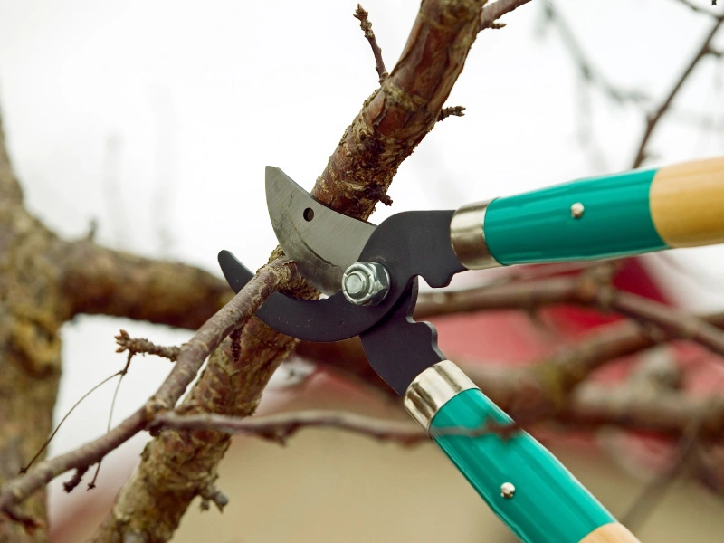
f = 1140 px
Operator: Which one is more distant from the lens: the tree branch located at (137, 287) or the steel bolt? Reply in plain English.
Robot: Between the steel bolt and the tree branch located at (137, 287), the one that lies farther from the camera is the tree branch.
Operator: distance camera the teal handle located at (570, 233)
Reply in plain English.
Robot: The teal handle located at (570, 233) sits 0.427 m from the camera.
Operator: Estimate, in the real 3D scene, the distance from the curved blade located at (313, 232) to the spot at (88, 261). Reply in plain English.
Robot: The direct distance between the curved blade located at (313, 232) and the spot at (88, 261) works out to 0.238 m.
